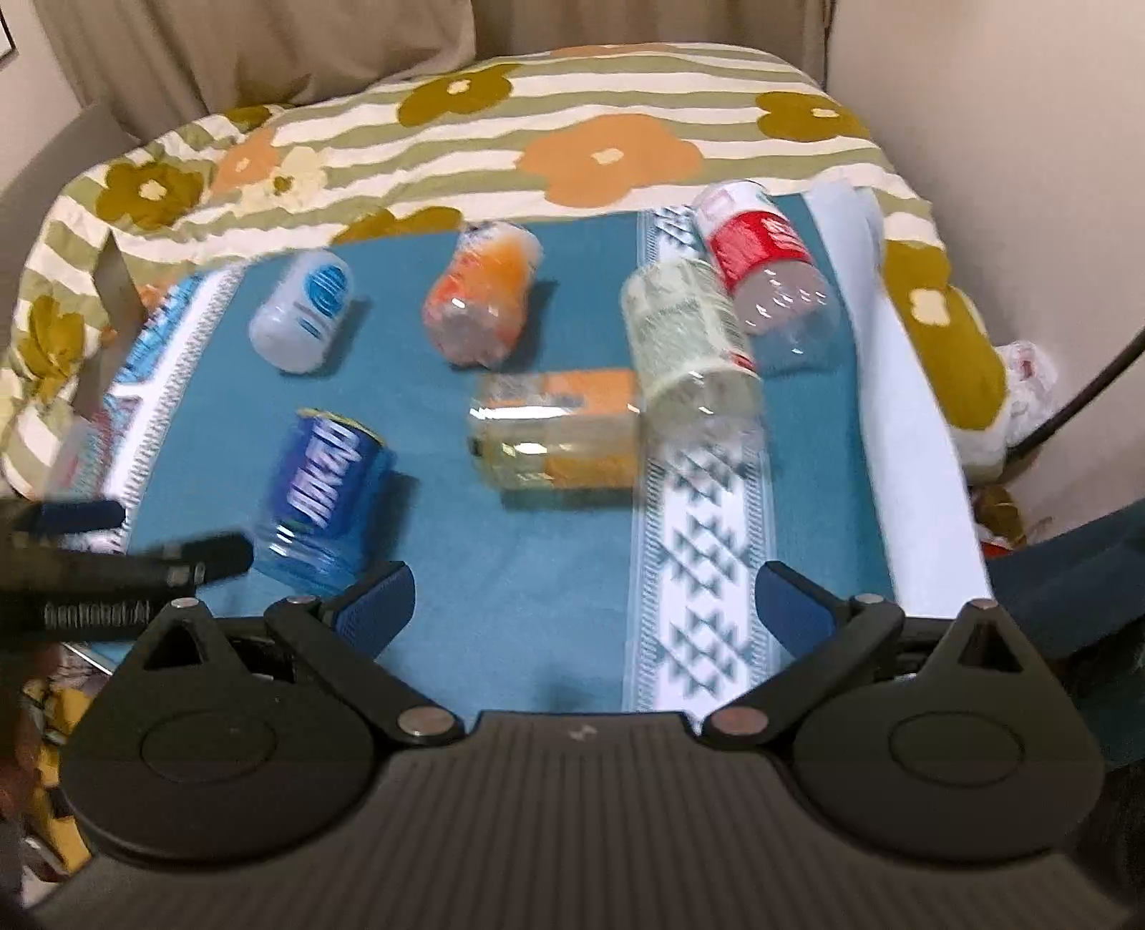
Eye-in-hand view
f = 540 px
Listing the blue-labelled bottle at (315, 534) and the orange-printed bottle at (562, 431) by position from left to right, someone accidentally reversed the order. Which ended up first, the blue-labelled bottle at (315, 534) or the orange-printed bottle at (562, 431)?
1. the orange-printed bottle
2. the blue-labelled bottle
1
What sign is the blue-labelled bottle at (315, 534)'s horizontal offset from centre if leftward counts as positive, negative or positive?
1. negative
2. positive
2
Were the orange-printed bottle at (562, 431) and the white bottle at (292, 330) swapped, would the camera then see the orange-printed bottle at (562, 431) to the right or left of the white bottle at (292, 330)?
1. left
2. right
1
